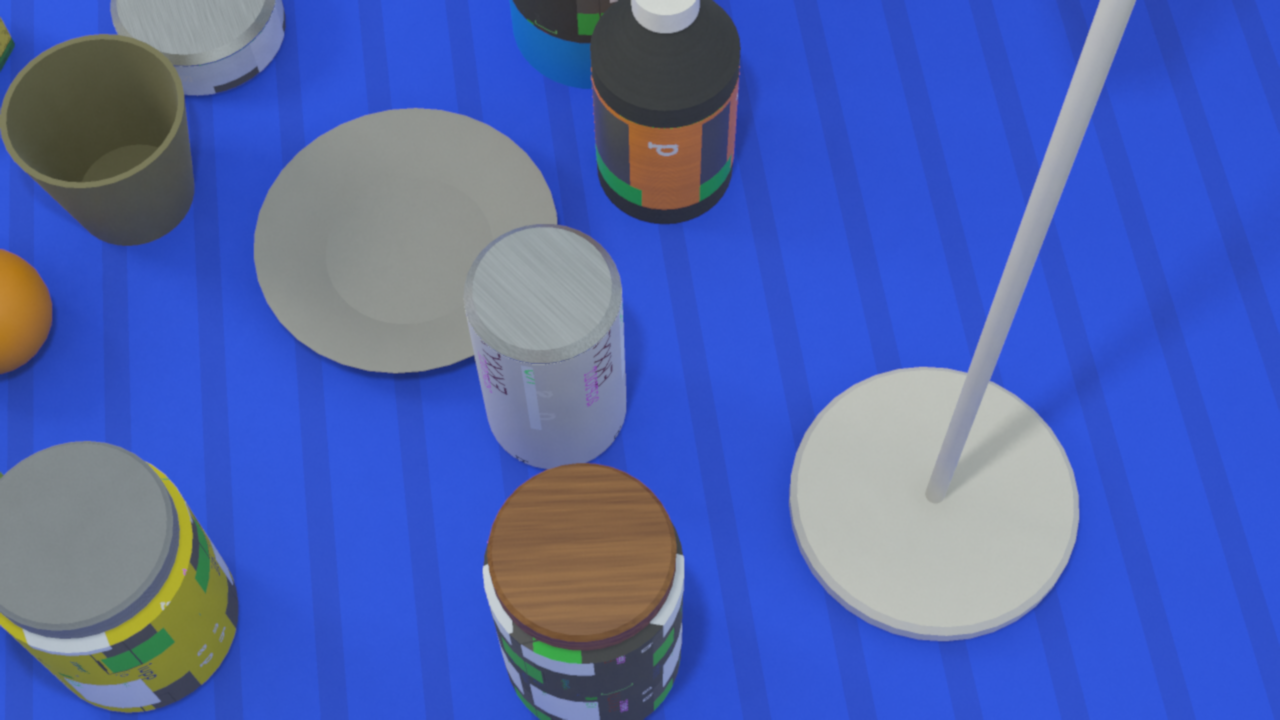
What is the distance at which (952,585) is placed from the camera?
2.643 ft

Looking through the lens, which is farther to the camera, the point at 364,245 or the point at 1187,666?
the point at 364,245

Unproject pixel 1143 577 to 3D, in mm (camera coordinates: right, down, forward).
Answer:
(229, 99, 821)

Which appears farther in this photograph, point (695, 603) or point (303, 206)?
point (303, 206)

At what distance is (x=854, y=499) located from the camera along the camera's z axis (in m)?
0.824

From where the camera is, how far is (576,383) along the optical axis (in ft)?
2.507

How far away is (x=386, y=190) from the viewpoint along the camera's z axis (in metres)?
0.910

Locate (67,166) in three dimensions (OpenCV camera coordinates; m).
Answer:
(-0.285, -0.096, 0.900)

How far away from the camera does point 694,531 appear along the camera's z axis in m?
0.833

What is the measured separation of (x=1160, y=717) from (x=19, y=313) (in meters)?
0.546

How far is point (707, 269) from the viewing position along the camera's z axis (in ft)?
2.929

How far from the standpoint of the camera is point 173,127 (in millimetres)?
841

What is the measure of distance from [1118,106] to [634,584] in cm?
41.4

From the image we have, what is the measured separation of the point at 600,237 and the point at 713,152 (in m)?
0.078

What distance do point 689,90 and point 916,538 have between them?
22.6cm

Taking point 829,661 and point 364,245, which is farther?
point 364,245

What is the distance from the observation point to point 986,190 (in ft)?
2.989
